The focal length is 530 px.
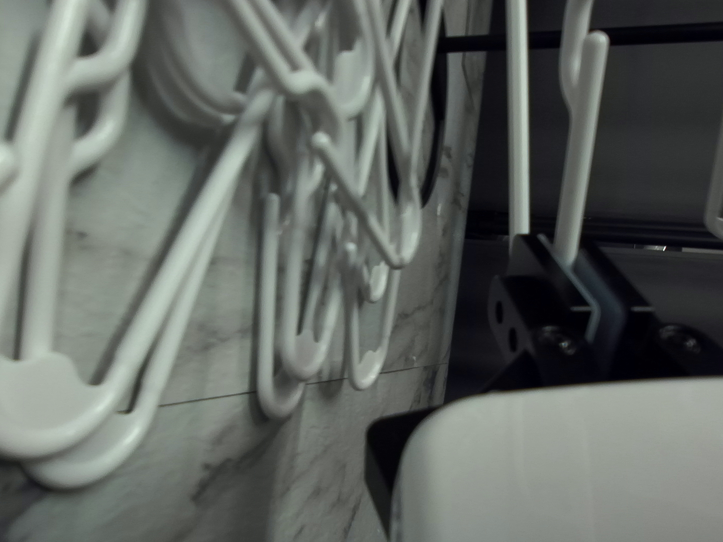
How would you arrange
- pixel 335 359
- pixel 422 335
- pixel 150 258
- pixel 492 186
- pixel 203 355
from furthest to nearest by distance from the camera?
pixel 492 186 → pixel 422 335 → pixel 335 359 → pixel 203 355 → pixel 150 258

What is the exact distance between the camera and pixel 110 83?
0.374 ft

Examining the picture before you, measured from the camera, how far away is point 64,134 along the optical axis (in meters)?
0.106

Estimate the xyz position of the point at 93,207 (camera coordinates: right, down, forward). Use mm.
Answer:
(-60, -14, 117)

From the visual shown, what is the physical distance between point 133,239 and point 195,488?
8.6cm

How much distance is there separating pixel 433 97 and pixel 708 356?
0.377 metres

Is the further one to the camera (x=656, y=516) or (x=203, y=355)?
(x=203, y=355)

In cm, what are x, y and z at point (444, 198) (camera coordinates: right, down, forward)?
(8.7, -7.6, 56.7)

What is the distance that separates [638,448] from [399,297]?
1.139ft

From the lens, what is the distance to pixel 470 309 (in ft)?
2.571

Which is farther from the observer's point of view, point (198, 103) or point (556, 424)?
point (198, 103)

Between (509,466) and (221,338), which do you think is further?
(221,338)

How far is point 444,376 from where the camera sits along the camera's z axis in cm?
69.9

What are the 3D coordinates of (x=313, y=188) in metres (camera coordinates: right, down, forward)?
(-0.020, -0.033, 0.216)

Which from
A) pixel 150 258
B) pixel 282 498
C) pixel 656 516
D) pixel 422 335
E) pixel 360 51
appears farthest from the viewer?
pixel 422 335

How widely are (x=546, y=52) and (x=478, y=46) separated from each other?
0.462 meters

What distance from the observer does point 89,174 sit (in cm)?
11.5

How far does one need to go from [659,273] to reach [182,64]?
2.436 feet

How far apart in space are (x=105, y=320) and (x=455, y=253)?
0.586m

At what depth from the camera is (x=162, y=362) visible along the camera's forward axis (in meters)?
0.138

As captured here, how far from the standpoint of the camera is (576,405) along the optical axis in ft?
0.251

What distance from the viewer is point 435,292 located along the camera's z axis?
56.7 centimetres

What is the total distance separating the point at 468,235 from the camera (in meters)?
0.796
